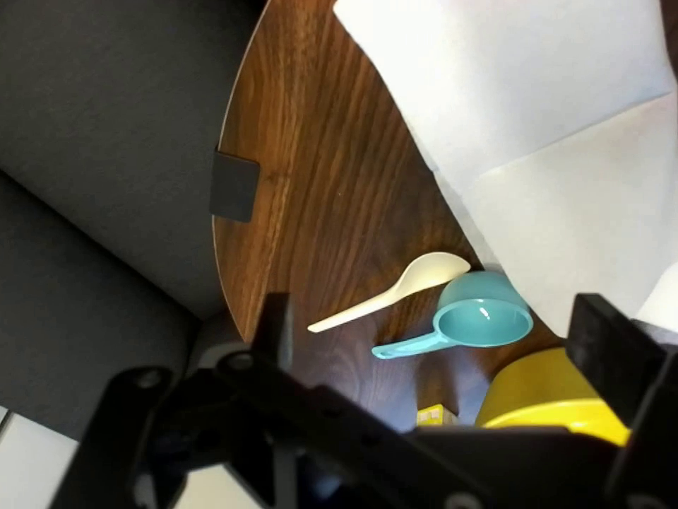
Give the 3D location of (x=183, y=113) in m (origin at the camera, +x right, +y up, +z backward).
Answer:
(-0.315, 0.286, -1.047)

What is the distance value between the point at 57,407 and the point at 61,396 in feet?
0.114

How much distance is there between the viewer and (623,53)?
24.1 centimetres

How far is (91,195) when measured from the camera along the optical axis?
121.9cm

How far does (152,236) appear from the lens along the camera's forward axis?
51.08 inches

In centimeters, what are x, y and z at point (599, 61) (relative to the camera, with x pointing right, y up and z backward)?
(12.2, 9.0, -24.5)

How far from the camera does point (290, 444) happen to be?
91mm

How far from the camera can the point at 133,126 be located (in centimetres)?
107.5

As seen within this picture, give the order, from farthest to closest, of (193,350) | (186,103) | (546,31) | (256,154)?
(193,350)
(186,103)
(256,154)
(546,31)

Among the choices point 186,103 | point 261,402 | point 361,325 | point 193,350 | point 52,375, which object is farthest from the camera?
point 193,350

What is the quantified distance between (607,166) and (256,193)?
201mm

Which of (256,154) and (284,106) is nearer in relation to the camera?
(284,106)

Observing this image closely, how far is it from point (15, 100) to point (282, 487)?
1209mm

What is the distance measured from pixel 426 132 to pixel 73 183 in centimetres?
113.5

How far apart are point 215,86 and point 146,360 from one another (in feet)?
2.417

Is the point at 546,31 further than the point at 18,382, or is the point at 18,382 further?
the point at 18,382

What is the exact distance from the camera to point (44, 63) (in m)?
0.991

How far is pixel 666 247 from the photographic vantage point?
1.047 ft

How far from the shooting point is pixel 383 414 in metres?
0.508

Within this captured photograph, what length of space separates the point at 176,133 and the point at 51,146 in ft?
0.967

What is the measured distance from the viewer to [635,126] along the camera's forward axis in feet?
0.872

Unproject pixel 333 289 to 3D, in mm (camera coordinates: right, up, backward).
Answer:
(-4, -26, -382)

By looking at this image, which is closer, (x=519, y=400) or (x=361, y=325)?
(x=519, y=400)
